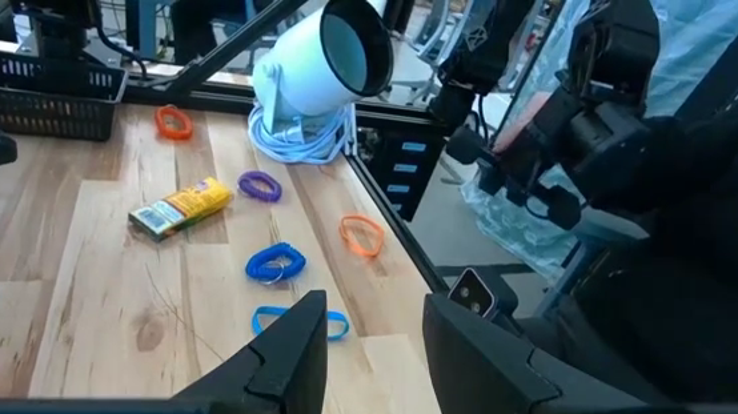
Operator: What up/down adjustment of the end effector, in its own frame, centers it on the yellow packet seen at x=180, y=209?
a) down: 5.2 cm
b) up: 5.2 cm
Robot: a
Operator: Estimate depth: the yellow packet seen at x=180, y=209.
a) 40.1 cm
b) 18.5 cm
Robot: a
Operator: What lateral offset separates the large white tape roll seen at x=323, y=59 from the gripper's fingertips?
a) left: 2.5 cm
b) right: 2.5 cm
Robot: a
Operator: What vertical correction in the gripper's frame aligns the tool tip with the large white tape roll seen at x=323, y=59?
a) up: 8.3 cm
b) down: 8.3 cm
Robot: a
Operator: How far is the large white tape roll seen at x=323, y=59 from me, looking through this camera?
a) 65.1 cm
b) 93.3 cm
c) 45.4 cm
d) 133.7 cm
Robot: c
